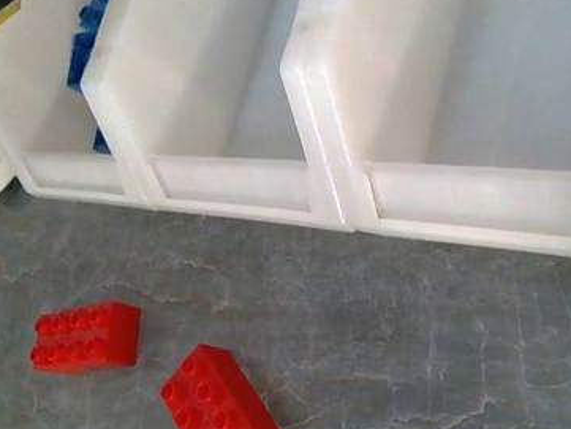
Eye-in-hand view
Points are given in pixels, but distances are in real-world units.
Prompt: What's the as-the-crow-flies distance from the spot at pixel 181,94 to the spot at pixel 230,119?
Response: ~0.033 m

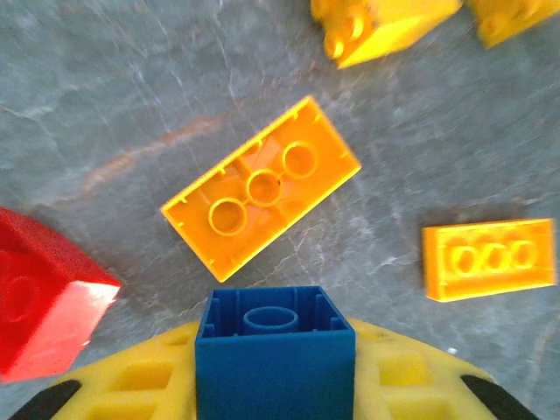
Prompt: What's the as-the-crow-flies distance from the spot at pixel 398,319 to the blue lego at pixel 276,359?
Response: ~0.107 m

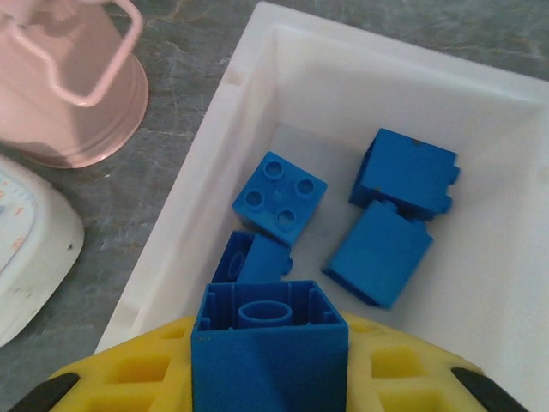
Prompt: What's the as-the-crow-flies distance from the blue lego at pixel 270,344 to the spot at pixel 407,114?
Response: ~0.119 m

